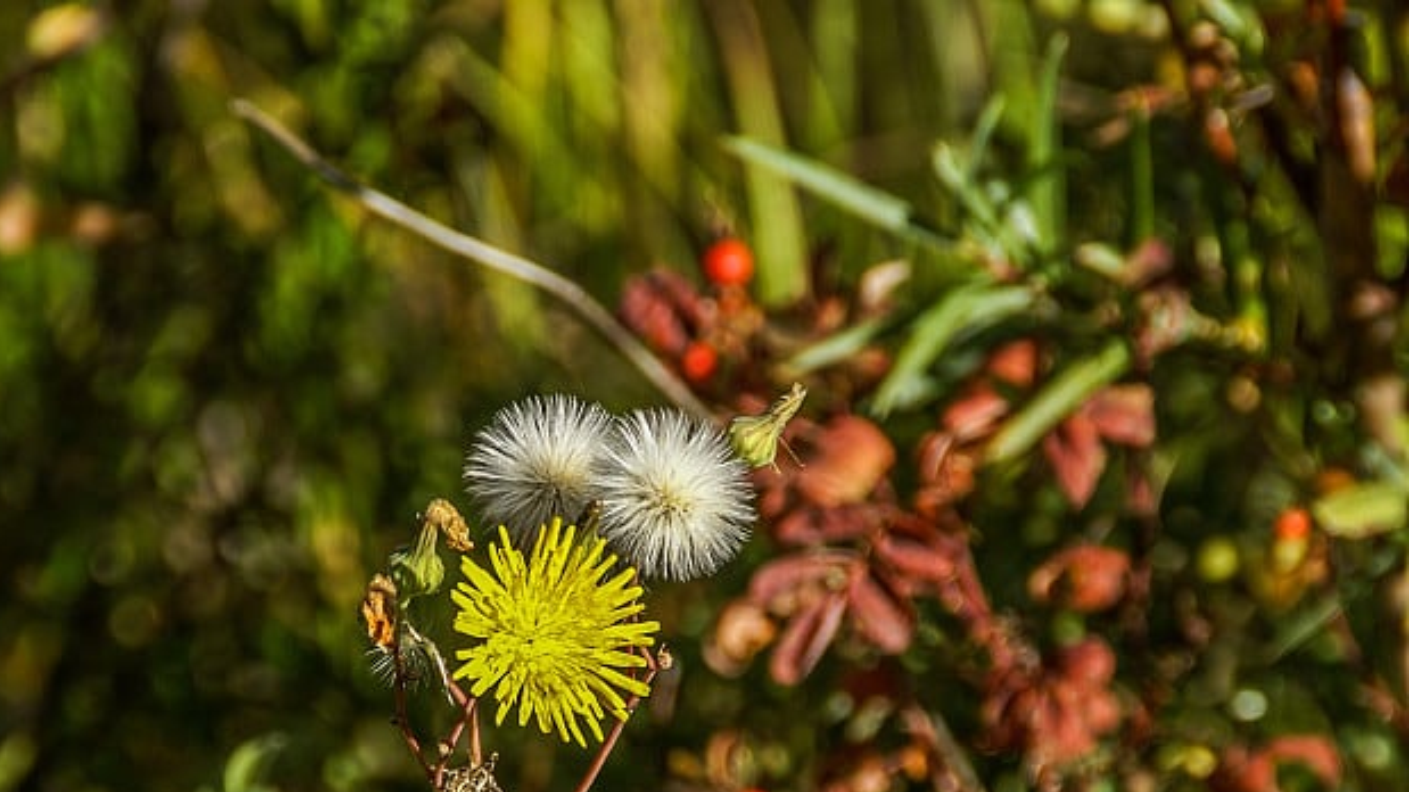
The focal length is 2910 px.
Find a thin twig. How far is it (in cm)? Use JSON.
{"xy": [483, 258], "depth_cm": 57.0}
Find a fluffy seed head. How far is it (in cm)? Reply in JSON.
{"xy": [672, 495], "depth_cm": 43.9}
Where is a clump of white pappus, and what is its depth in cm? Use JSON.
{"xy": [615, 481], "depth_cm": 43.9}
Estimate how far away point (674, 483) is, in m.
0.439
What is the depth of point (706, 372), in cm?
55.2
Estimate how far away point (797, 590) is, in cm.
53.7
